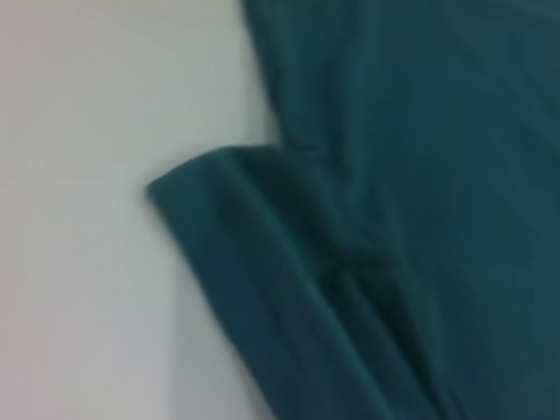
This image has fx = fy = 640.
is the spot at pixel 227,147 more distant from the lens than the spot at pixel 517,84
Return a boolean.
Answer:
False
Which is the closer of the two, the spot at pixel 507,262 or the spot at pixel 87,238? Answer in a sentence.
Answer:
It's the spot at pixel 87,238.
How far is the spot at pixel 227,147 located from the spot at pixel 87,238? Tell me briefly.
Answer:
Straight line: 3.0 in.
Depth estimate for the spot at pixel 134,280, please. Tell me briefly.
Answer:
Roughly 9.2 in from the viewpoint.
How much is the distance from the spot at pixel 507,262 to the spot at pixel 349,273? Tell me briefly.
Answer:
approx 3.4 in
